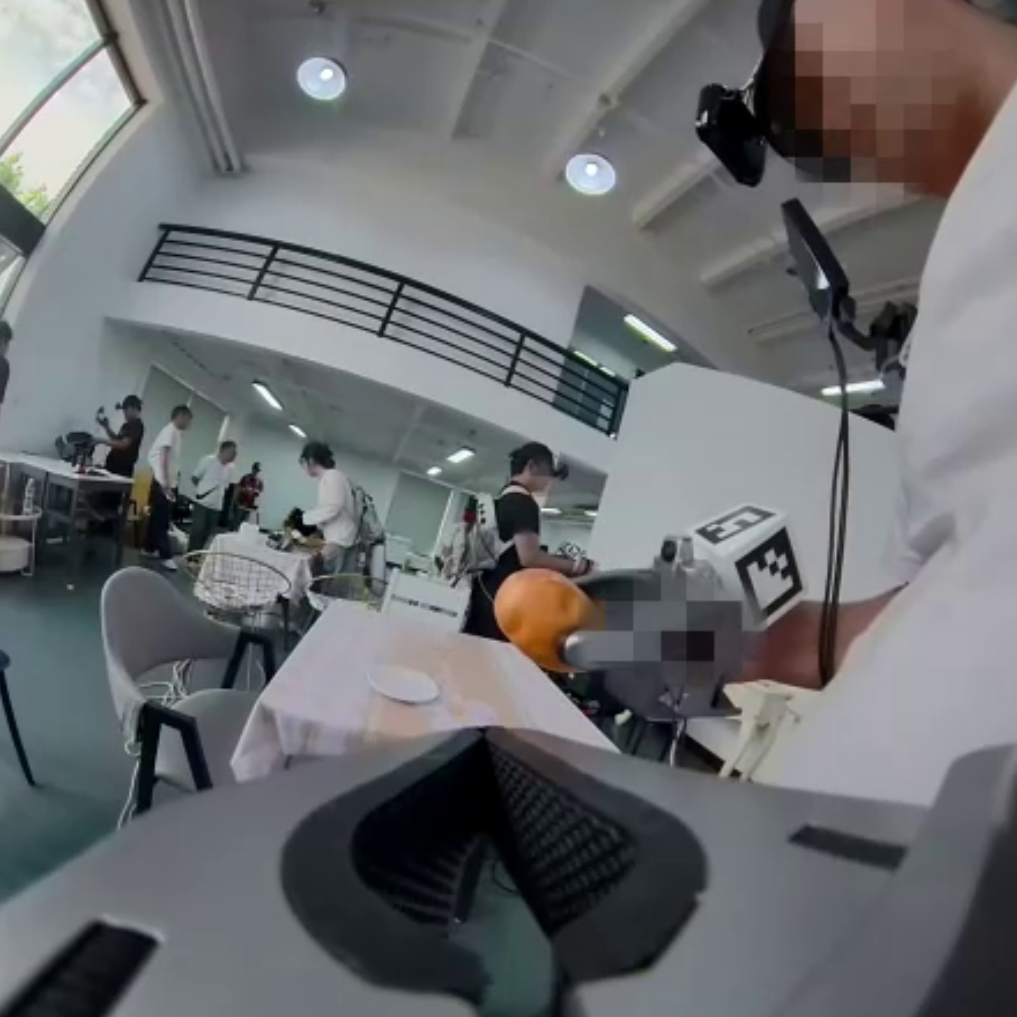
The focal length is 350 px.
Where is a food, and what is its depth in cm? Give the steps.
Pixel: (539, 618)
Endpoints: (524, 652), (558, 573)
Size in pixels = sqrt((558 - 524)^2 + (652 - 573)^2) = 86 px
Real size: about 5.9 cm
Distance = focal length * real size / size in pixels = 350 * 5.9 / 86 = 24.0 cm
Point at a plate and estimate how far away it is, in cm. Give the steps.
Pixel: (403, 687)
Endpoints: (368, 676), (440, 694)
Size in pixels = sqrt((440 - 368)^2 + (694 - 676)^2) = 74 px
Real size: about 15.5 cm
Distance = focal length * real size / size in pixels = 350 * 15.5 / 74 = 73.3 cm
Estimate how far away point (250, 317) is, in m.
2.790
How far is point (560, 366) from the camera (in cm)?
395.1
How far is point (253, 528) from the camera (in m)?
2.072
